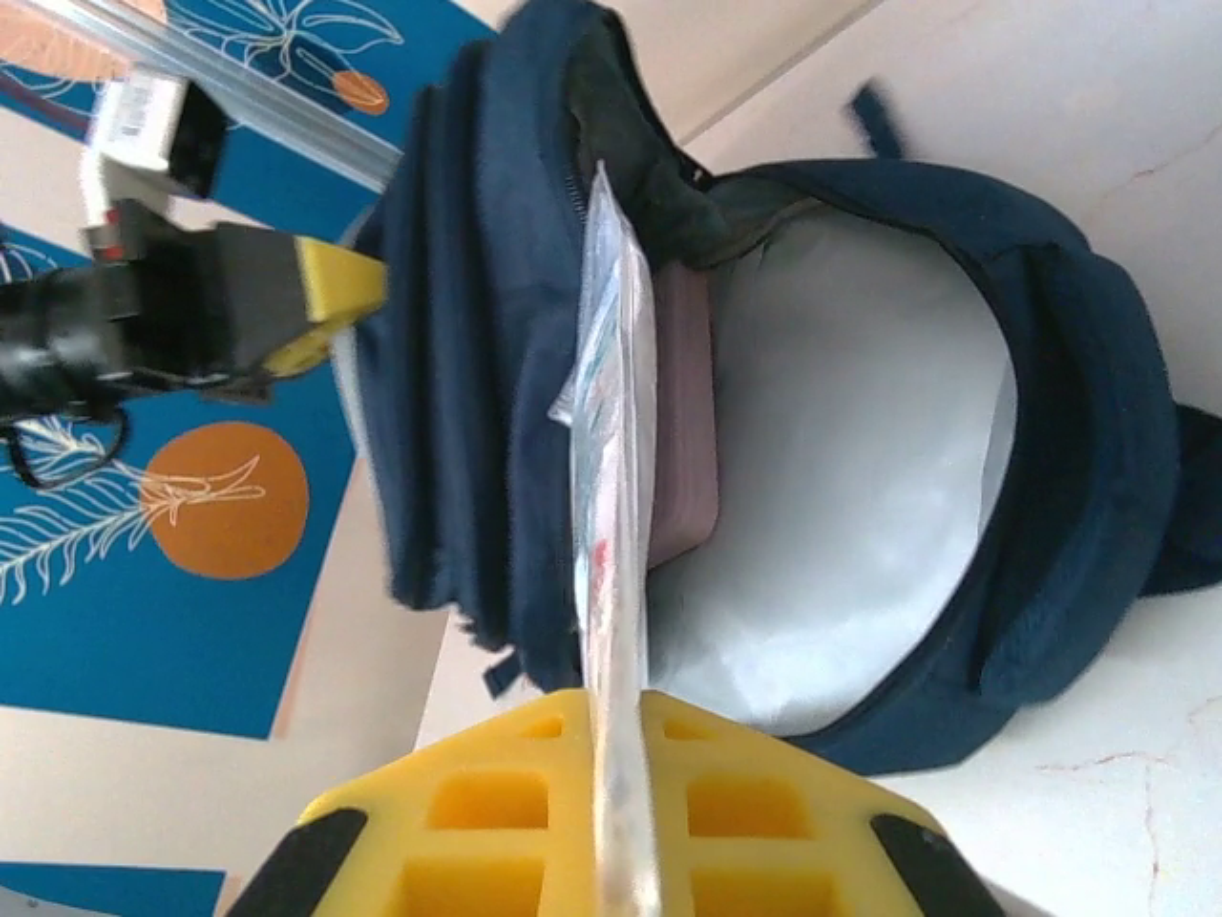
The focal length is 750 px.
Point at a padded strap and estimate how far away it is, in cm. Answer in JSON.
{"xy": [1190, 562], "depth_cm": 25.0}
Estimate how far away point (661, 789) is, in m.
0.067
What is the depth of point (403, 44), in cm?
71.2
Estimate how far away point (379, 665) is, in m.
0.825
